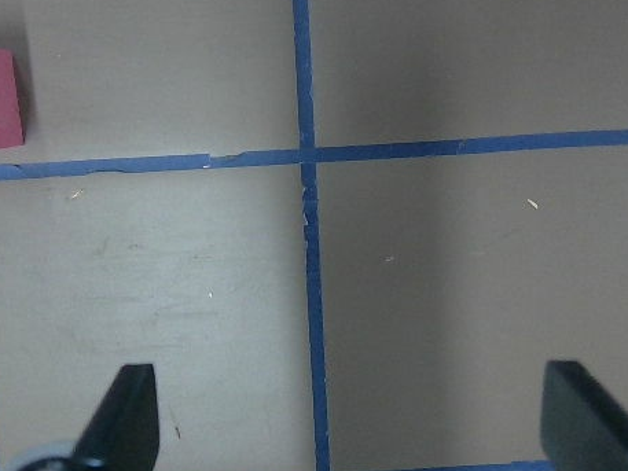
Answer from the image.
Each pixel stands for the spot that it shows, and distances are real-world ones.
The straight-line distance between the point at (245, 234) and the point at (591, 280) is 238mm.
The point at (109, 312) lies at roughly 440mm from the camera.
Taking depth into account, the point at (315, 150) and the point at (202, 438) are 223mm apart.
